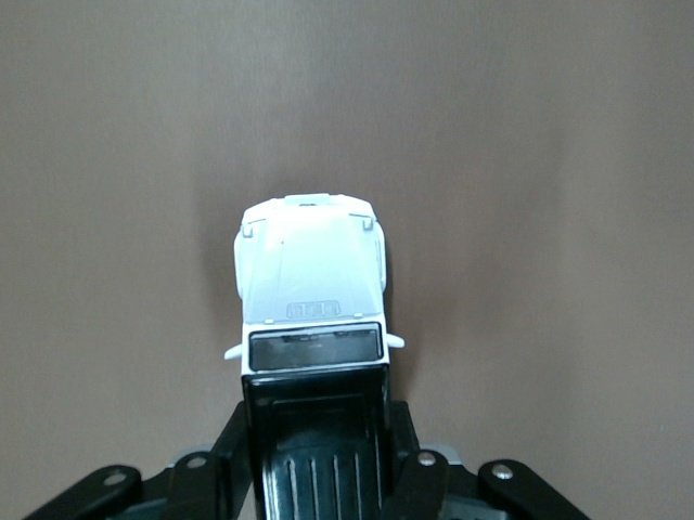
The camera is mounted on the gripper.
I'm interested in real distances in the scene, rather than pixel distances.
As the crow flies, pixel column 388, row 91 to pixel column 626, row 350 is 0.14 m.
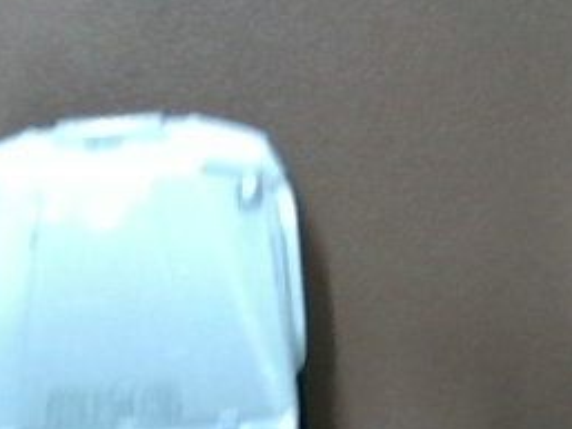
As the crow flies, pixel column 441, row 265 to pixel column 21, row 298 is 0.07 m.
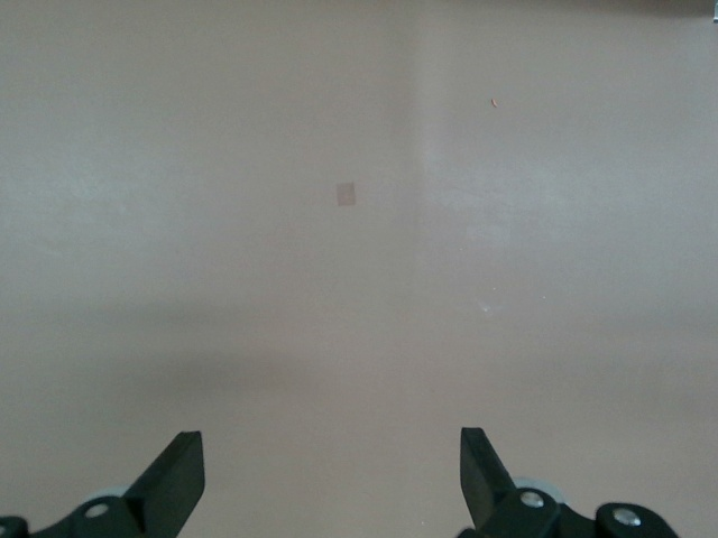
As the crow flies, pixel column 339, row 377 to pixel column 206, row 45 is 0.47 m.
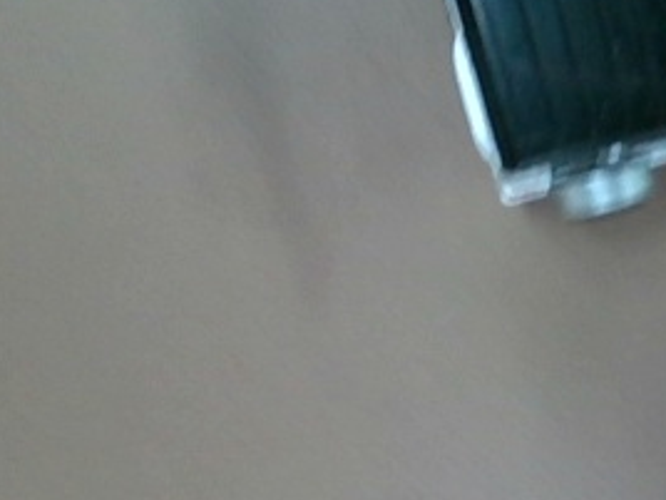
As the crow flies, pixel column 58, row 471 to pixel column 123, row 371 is 0.03 m.
